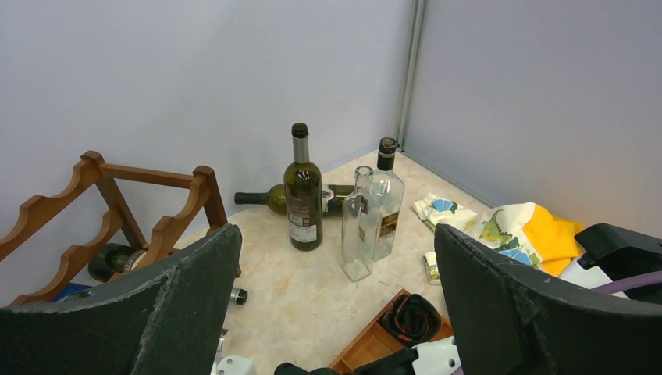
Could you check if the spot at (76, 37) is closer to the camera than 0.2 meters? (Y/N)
N
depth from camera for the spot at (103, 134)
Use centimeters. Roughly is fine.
58 centimeters
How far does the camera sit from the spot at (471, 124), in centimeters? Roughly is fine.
90 centimeters
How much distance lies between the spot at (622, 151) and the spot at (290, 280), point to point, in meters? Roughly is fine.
0.70 meters
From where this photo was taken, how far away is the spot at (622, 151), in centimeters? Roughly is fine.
65 centimeters
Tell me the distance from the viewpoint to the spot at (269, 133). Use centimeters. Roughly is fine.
80 centimeters
